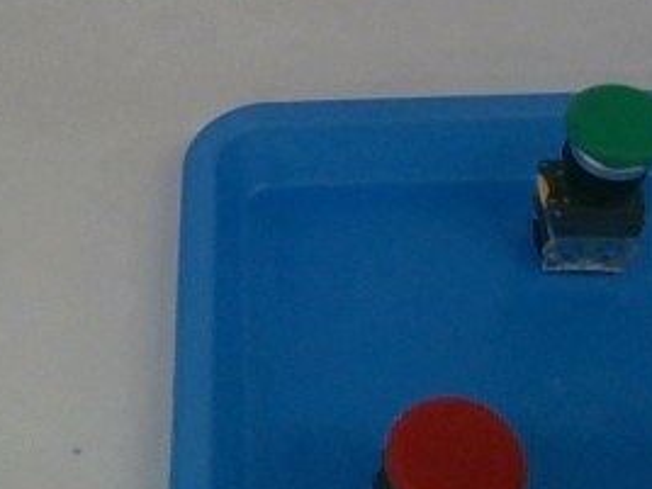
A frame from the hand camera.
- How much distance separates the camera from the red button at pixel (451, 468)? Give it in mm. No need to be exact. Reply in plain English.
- Along the camera's viewing axis, the red button at pixel (451, 468) is 272mm out.
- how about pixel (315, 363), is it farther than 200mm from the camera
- yes
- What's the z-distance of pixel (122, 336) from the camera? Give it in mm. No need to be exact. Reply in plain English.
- In this image, the depth of pixel (122, 336) is roughly 379mm.
